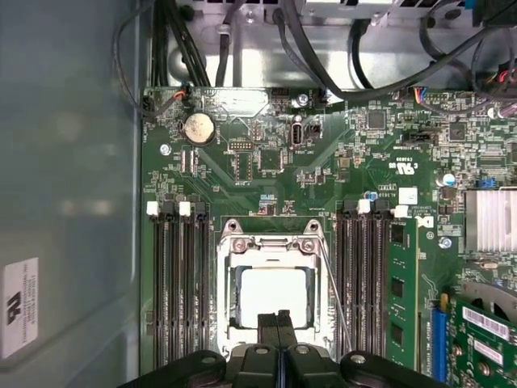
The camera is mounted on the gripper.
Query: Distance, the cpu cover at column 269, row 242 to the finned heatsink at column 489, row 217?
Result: 14.9cm
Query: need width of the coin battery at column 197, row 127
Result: 2.0cm
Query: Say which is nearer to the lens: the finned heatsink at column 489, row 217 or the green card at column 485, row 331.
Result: The green card
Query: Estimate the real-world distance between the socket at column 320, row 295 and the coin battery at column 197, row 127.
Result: 14.1cm
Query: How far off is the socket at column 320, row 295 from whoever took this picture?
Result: 21.8cm
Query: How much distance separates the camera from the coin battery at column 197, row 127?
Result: 21.5cm
